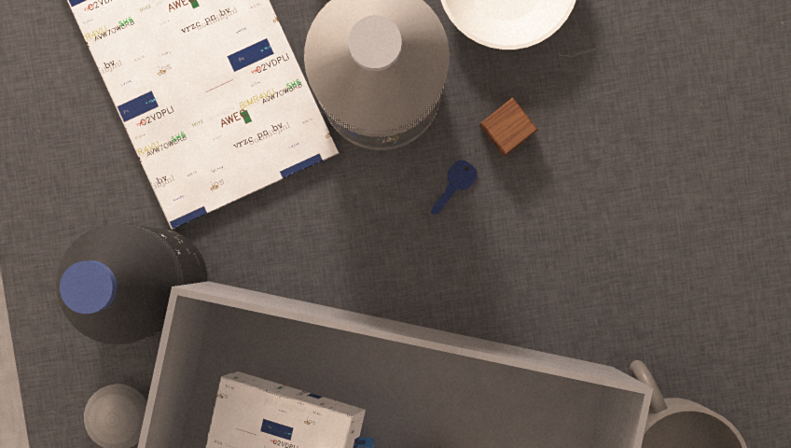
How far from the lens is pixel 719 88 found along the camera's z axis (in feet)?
4.479

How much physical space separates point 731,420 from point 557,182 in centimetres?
21.4

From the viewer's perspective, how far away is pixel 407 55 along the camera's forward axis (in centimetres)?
108.6

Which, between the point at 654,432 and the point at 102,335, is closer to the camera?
the point at 102,335

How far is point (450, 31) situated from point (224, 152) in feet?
0.611

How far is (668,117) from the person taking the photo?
136.5cm

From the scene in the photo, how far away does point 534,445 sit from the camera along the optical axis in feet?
4.457

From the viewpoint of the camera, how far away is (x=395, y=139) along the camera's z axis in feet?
4.133

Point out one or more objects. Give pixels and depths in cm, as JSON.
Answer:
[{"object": "cube", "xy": [507, 127], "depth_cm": 133.6}, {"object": "ball", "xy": [115, 416], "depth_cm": 131.6}]

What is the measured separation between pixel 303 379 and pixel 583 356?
20.4 centimetres

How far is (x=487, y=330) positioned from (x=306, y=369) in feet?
0.441

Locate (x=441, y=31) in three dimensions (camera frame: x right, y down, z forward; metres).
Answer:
(0.028, -0.116, 1.130)

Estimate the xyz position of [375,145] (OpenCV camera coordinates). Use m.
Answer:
(-0.014, -0.055, 1.302)

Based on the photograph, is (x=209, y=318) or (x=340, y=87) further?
(x=209, y=318)

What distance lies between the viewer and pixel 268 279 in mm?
1364

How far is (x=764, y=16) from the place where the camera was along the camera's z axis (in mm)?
1366

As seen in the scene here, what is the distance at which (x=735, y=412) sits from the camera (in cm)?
136.2
